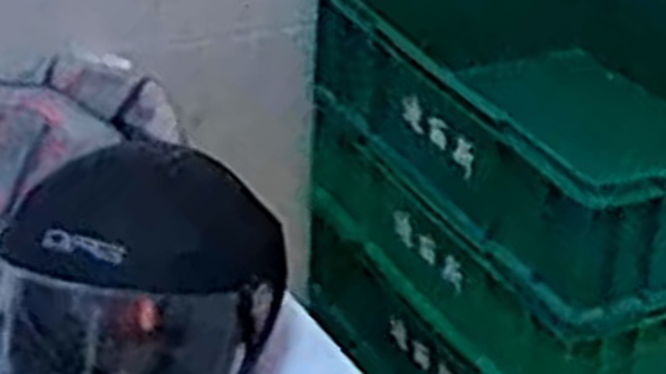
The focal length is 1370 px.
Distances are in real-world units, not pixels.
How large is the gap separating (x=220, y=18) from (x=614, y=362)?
2.127 feet

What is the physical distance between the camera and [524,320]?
1.364 metres

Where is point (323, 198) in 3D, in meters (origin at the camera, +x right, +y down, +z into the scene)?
(-0.012, 0.015, 1.718)

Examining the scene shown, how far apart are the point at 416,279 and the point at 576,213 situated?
331 mm

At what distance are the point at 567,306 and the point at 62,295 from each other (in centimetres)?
49.5

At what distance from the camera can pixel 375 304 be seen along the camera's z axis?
1.689 metres

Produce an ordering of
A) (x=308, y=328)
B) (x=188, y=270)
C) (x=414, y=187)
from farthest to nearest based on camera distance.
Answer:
(x=414, y=187), (x=308, y=328), (x=188, y=270)

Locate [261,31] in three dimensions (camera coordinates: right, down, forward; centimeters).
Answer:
(-8.7, -19.1, 169.2)

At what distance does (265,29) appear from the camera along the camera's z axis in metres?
1.691

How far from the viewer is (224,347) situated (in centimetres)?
109.6

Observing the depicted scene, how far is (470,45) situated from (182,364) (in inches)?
34.06

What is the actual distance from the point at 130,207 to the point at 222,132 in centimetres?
55.2

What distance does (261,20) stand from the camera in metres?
1.686

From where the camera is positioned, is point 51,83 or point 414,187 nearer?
point 51,83

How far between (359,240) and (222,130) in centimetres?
20.9

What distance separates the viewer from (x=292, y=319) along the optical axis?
1.173 meters

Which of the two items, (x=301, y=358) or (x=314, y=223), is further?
(x=314, y=223)

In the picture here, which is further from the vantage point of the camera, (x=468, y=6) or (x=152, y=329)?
(x=468, y=6)

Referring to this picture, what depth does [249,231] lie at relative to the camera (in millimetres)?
1077

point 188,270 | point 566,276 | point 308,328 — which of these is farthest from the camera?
point 566,276

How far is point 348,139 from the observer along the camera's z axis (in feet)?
5.333

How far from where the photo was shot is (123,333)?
1.091 meters

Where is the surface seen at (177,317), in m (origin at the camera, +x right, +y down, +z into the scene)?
(-0.123, 0.103, 1.086)
